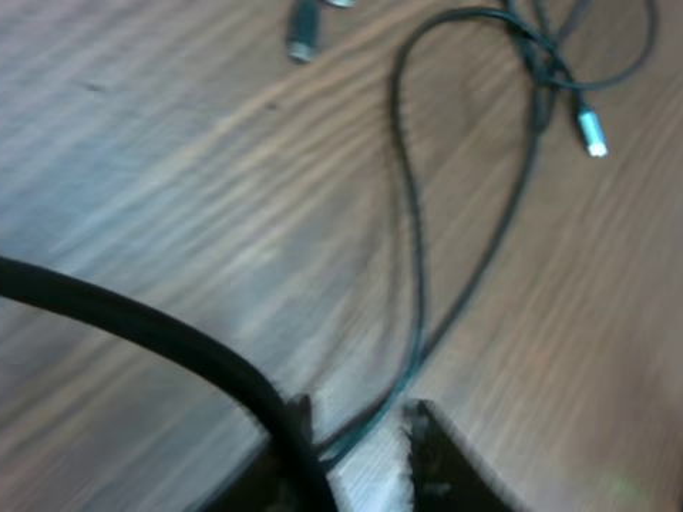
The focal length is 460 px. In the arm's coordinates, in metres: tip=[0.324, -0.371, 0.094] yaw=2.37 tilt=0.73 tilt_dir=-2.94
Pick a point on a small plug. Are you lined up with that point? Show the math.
Small plug: pixel (589, 125)
Spot straight below the gripper: (250, 369)
Gap right in the picture ~ 0.200 m
Gap up in the picture ~ 0.139 m
Picture right, in the arm's axes = (cos(yaw), sin(yaw)) = (cos(2.37), sin(2.37)) = (-0.717, 0.697)
Picture up, in the arm's axes = (-sin(yaw), cos(yaw)) = (-0.697, -0.717)
Move = gap right * picture right + gap up * picture up = 0.200 * (-0.717, 0.697) + 0.139 * (-0.697, -0.717) = (-0.240, 0.040) m
Target = tip + move = (0.324, -0.371) + (-0.240, 0.040) = (0.084, -0.331) m
Distance to move = sqrt((-0.240)**2 + 0.040**2) = 0.243 m
Lined up (within 0.02 m)? 0.243 >= 0.02, so no
